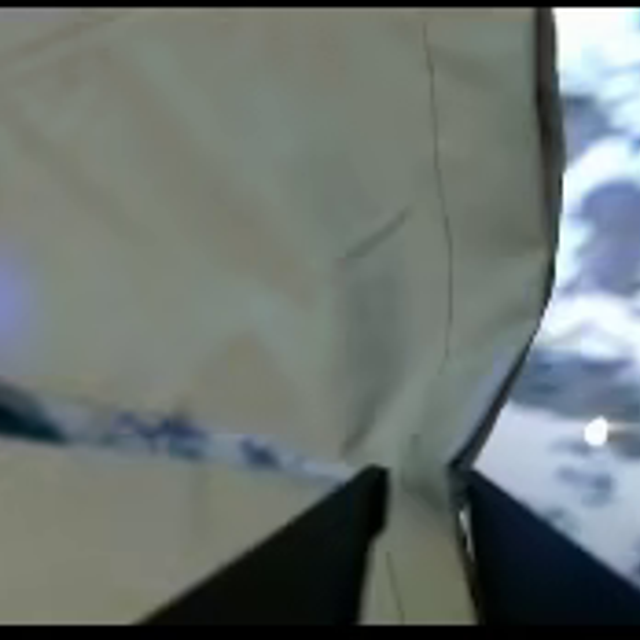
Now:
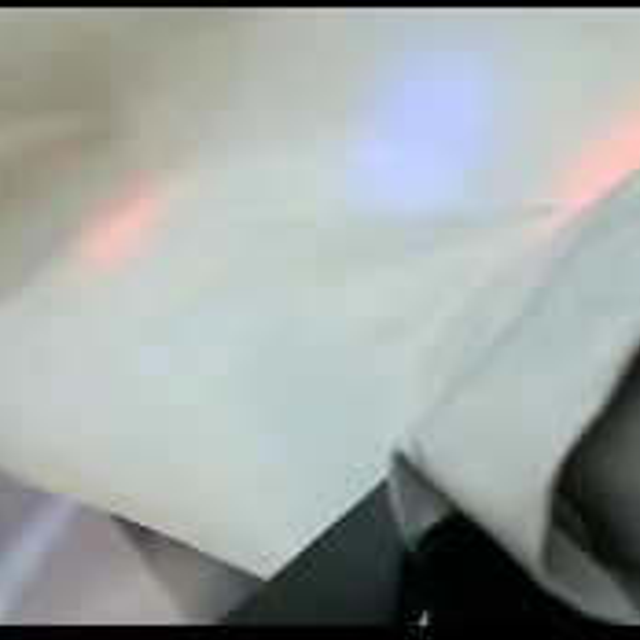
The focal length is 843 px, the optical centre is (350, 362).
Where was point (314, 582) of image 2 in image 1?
on the gripper
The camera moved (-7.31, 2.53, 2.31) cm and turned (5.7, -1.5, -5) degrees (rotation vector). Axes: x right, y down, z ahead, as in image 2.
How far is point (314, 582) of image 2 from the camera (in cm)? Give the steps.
In image 1: it moves with the camera, so can't triangulate
Estimated depth ≈ 11.4 cm
